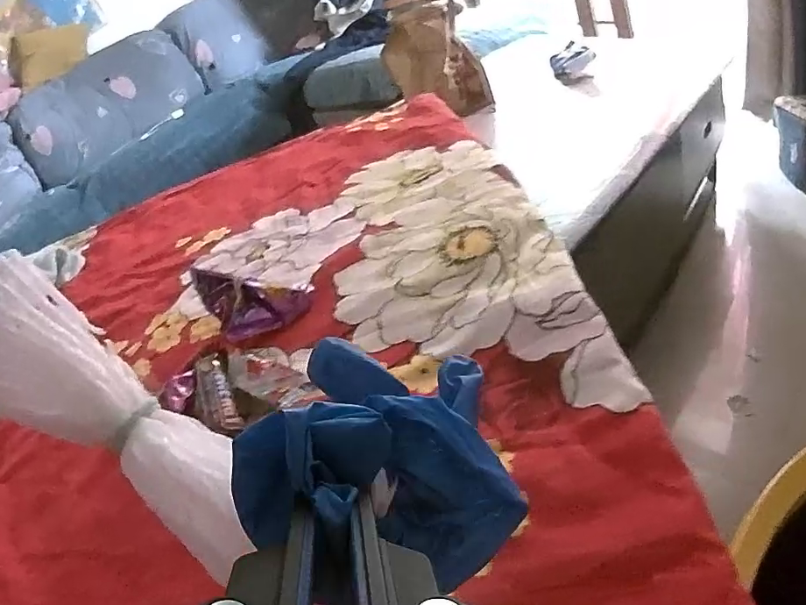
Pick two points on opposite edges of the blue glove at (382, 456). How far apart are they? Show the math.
Real size: about 6.6 cm
Edge pixels: (251, 426), (517, 488)
Apparent size = sqrt((517 - 251)^2 + (488 - 426)^2) = 273 px
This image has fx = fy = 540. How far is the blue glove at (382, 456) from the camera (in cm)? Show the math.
Distance = focal length * real size / apparent size = 540 * 6.6 / 273 = 13.1 cm
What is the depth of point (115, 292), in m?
0.500
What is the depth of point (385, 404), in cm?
12.7
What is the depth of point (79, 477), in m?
0.311
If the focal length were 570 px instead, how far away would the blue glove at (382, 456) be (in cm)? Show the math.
Distance = focal length * real size / apparent size = 570 * 6.6 / 273 = 13.8 cm
